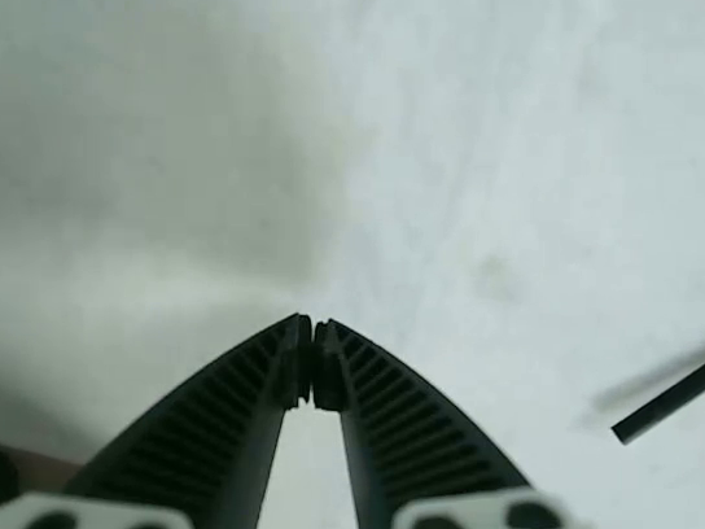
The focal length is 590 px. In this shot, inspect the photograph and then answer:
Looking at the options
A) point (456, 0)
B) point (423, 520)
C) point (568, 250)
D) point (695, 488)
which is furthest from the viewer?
point (695, 488)

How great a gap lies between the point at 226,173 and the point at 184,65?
0.02 metres

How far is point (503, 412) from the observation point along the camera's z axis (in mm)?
154

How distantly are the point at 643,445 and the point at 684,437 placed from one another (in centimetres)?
1.1

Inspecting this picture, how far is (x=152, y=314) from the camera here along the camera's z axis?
0.14 meters

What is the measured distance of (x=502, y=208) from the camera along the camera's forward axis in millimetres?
129

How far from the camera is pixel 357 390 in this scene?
104mm

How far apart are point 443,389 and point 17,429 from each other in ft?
0.37

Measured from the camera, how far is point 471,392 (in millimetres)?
151

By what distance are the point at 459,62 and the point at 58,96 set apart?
3.18 inches

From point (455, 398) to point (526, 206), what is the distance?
0.05 meters

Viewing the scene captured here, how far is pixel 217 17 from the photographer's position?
111 mm

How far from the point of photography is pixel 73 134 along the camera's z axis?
120 millimetres

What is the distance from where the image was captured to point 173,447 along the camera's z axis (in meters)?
0.09

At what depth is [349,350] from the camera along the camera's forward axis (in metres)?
0.12

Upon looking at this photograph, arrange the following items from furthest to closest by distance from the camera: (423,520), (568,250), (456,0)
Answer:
1. (568,250)
2. (456,0)
3. (423,520)

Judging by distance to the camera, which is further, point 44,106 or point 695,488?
point 695,488

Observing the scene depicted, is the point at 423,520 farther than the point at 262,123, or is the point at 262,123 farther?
the point at 262,123

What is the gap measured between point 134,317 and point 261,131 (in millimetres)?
56

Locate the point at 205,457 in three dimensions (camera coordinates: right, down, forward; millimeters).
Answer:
(-22, 28, 86)

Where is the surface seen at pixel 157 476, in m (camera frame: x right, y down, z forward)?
(-0.027, 0.030, 0.082)

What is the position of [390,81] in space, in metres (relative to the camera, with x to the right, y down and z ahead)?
(0.008, -0.036, 0.117)
